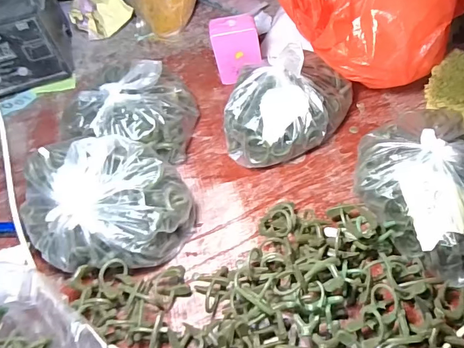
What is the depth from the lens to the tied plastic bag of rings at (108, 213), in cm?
31.9
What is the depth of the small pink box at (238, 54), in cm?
44.9
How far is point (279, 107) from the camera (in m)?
0.330
